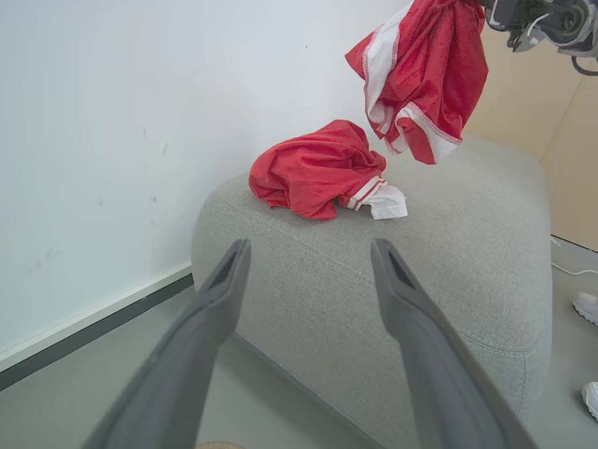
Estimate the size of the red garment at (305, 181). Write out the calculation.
Physical size ≈ 18.3 cm
Edge pixels: (263, 199), (375, 153)
Size in the image = √((375 - 263)² + (199 - 153)²) = 121 px
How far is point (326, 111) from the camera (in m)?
0.912
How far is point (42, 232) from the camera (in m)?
0.440
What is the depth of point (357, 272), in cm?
38.8
